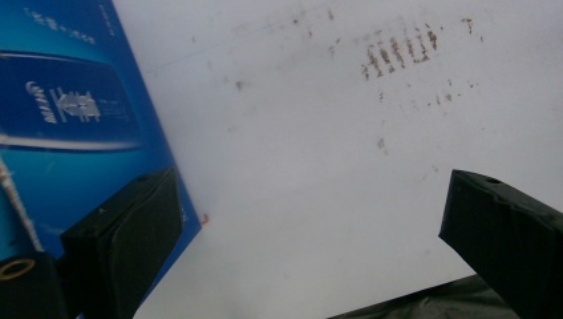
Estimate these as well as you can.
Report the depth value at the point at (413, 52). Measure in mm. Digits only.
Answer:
262
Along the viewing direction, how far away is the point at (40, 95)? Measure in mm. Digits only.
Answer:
145
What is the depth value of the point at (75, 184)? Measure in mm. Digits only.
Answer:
149
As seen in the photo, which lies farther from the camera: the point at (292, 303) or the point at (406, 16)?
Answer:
point at (292, 303)
